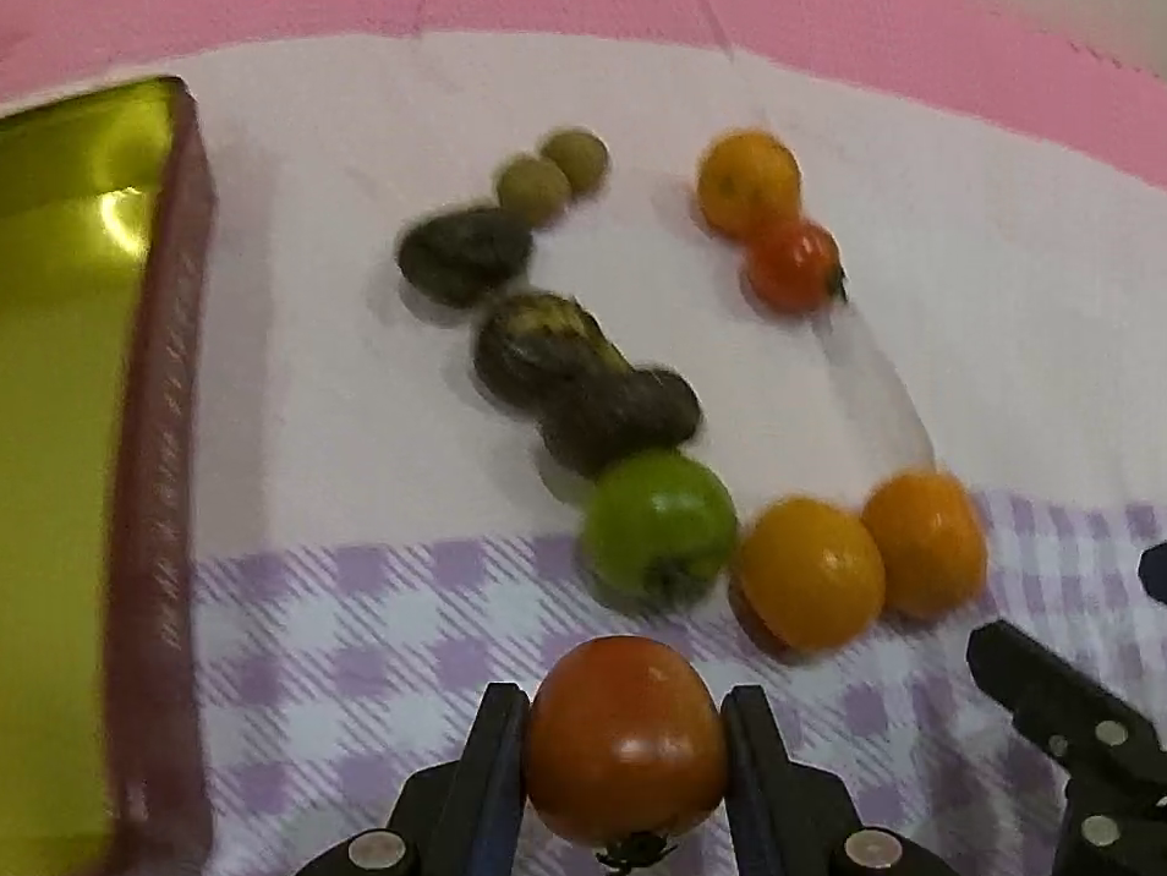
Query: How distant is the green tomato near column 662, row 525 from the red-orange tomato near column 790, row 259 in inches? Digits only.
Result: 4.4
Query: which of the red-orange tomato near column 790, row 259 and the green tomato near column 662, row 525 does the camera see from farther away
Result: red-orange tomato
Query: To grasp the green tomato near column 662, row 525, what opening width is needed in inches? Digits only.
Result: 1.4
